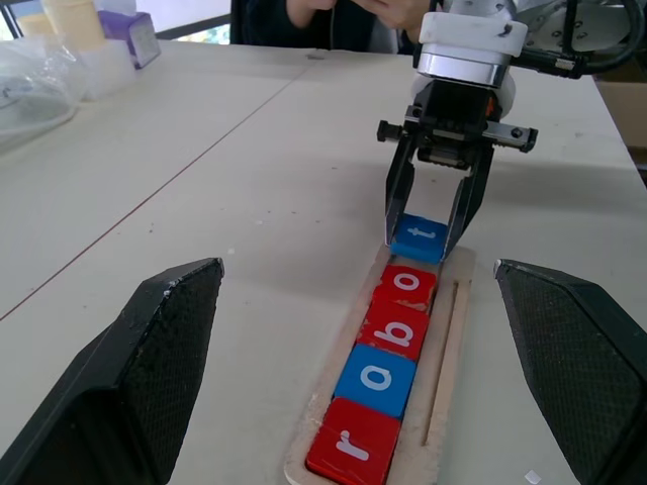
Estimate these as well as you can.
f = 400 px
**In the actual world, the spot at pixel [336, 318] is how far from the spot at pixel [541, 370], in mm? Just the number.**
137

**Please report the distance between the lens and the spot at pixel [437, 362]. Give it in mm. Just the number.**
188

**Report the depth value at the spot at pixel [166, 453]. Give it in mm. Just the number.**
69

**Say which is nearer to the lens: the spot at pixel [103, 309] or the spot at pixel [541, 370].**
spot at pixel [541, 370]

